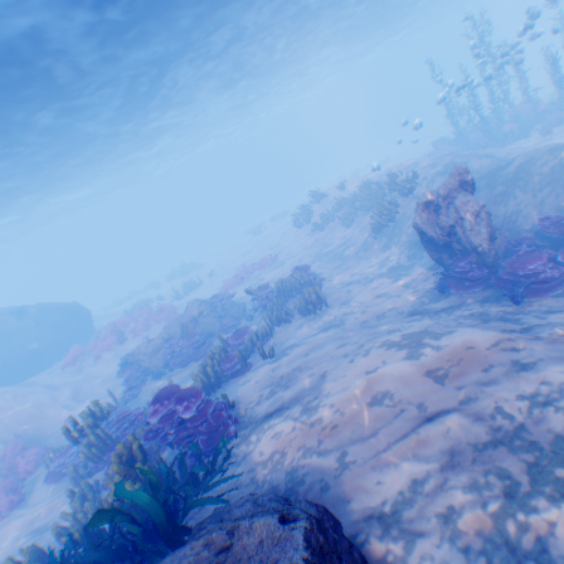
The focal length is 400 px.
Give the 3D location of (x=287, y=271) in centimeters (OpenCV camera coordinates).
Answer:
(29, -65, 2216)

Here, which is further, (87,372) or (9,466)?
(87,372)

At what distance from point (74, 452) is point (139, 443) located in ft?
24.4

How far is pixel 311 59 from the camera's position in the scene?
37.8m

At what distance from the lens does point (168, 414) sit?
8346mm

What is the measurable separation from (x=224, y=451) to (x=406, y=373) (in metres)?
3.46

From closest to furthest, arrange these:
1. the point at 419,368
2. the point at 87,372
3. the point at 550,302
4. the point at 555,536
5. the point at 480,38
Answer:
1. the point at 555,536
2. the point at 419,368
3. the point at 550,302
4. the point at 87,372
5. the point at 480,38

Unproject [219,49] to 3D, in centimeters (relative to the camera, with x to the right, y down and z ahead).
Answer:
(-364, -1357, 2253)

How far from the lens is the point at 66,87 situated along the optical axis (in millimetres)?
17275

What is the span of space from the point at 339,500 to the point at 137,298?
4115 centimetres

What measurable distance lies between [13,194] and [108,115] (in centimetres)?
1191

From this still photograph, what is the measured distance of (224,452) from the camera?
7240mm

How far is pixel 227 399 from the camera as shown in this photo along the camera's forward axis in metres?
9.20

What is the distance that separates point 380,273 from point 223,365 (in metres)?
6.80

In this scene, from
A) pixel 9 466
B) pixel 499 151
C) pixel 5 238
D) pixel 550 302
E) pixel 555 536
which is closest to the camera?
pixel 555 536

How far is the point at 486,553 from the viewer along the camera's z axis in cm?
357

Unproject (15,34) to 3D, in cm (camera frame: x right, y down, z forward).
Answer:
(-845, -786, 1208)

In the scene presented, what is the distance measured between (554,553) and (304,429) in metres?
3.52

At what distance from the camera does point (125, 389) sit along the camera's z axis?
1639 centimetres

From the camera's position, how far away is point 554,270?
8959 millimetres

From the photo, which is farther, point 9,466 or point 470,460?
point 9,466

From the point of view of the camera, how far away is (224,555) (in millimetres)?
3506
